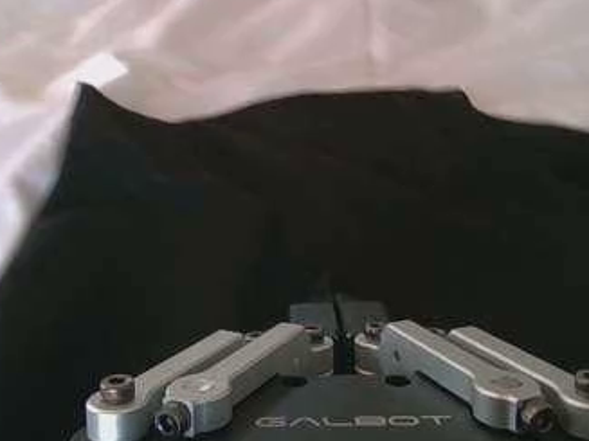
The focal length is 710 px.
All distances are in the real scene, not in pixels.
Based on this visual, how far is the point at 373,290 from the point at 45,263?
10.2cm

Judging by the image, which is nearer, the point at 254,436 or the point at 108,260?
the point at 254,436

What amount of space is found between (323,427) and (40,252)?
12.0 cm

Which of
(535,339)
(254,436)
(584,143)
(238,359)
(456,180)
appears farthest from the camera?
(584,143)

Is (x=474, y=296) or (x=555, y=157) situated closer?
(x=474, y=296)

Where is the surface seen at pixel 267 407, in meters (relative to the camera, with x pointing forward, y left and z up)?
(0.140, 0.005, -0.036)

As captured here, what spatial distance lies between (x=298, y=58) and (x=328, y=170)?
152 millimetres

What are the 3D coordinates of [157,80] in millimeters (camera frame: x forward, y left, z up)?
(351, 68, 70)

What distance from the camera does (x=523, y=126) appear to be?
32.7 cm

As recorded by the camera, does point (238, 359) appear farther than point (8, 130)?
No

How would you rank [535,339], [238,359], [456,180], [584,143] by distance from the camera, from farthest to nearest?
1. [584,143]
2. [456,180]
3. [535,339]
4. [238,359]

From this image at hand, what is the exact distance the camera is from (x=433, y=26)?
477 mm

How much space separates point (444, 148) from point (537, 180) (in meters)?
0.040

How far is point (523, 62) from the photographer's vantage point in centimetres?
41.6

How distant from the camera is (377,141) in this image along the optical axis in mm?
306

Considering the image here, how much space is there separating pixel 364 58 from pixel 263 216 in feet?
0.650

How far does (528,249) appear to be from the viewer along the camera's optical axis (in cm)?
25.7

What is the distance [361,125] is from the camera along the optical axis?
0.315m

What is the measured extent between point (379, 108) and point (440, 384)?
195 millimetres

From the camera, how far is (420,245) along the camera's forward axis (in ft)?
0.831

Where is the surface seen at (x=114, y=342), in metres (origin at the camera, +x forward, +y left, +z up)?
(0.204, 0.051, -0.034)

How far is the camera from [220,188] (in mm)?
264

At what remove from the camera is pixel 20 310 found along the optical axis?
19.5 centimetres
